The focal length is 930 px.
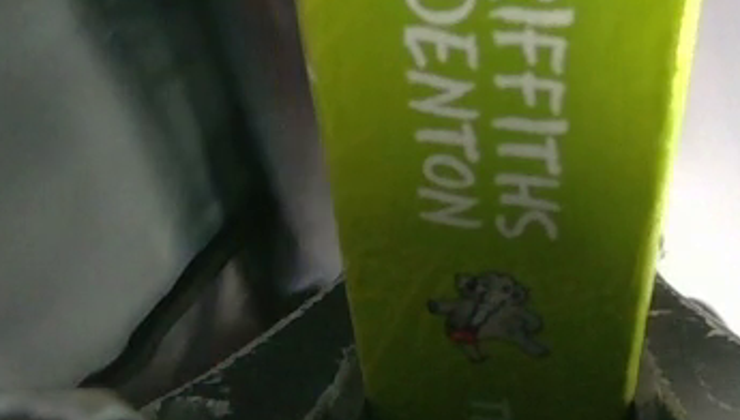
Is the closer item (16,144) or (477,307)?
(477,307)

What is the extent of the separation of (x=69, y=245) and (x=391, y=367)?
0.734 feet

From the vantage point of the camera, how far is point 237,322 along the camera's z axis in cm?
34.8

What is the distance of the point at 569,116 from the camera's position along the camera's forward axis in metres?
0.062

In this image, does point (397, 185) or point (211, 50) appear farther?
point (211, 50)

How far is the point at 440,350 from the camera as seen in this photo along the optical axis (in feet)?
0.270

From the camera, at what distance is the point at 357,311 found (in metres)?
0.081

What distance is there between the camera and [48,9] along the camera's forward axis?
0.272 meters

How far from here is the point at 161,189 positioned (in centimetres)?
31.9

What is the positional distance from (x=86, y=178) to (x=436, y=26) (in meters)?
0.249

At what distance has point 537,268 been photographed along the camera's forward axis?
7.3 centimetres

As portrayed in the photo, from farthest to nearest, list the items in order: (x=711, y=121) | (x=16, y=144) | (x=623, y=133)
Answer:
(x=711, y=121) → (x=16, y=144) → (x=623, y=133)

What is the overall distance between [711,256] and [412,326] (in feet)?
2.389

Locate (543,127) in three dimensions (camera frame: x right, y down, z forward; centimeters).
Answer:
(1.2, -0.6, 6.3)

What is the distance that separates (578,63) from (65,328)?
261 mm

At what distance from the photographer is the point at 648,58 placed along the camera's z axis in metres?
0.057

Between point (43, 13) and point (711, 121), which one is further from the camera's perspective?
point (711, 121)

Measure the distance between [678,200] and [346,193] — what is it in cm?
71.6

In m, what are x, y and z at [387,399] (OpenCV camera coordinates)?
(0.002, 0.018, 0.092)

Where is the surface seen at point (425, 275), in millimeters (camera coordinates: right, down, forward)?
(5, 5, 76)

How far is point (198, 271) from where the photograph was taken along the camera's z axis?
0.337m

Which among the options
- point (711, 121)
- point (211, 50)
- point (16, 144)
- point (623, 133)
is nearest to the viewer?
point (623, 133)

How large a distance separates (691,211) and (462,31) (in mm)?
728
